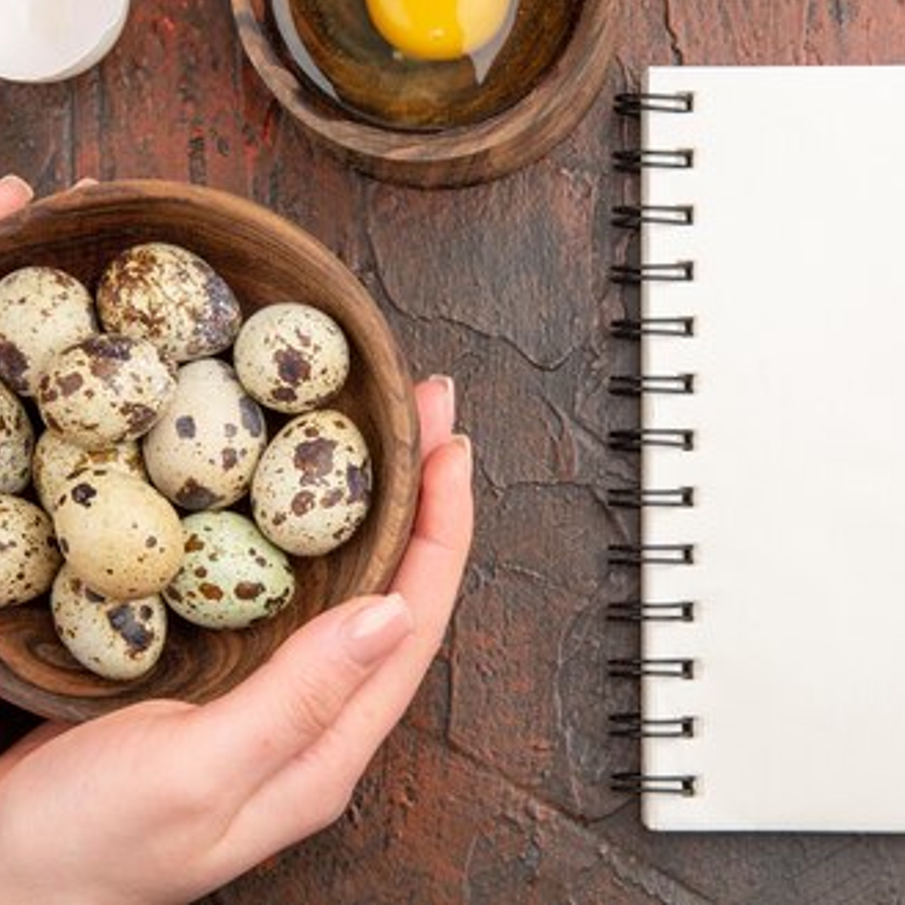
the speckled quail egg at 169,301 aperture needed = 0.02 m
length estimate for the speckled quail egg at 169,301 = 0.03 m
